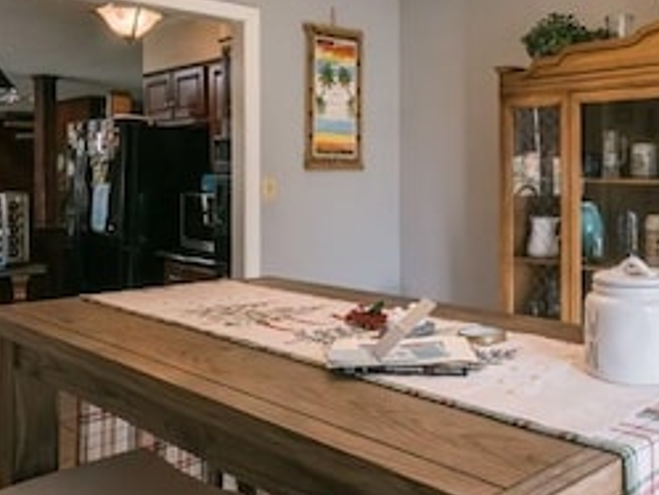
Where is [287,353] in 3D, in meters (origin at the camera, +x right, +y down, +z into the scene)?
(-0.07, 0.19, 1.41)

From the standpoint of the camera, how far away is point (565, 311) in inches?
101

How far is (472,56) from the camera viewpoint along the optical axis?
10.8 ft

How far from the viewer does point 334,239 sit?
354 cm

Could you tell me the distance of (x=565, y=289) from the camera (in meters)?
2.57

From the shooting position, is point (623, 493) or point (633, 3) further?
point (633, 3)

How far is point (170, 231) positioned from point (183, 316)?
3.06 meters

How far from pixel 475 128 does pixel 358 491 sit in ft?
8.57

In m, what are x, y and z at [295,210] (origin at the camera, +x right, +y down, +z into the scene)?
(-0.13, -0.18, 3.40)

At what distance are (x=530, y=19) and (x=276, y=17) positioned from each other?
1149mm

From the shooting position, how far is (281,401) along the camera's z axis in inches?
44.4

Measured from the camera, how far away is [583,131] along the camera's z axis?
2469 mm

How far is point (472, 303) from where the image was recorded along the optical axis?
3407mm

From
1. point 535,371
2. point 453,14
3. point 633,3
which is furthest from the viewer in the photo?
point 453,14

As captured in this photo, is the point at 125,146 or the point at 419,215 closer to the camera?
the point at 419,215

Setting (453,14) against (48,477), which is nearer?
(48,477)

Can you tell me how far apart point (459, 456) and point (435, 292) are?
273cm

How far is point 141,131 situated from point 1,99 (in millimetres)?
959

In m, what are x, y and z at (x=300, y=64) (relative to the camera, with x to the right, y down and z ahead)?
(-0.11, -0.86, 3.36)

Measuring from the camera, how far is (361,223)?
143 inches

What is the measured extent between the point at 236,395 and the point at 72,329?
2.10 ft

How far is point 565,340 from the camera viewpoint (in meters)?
1.41

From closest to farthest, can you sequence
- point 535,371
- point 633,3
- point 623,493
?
point 623,493 < point 535,371 < point 633,3
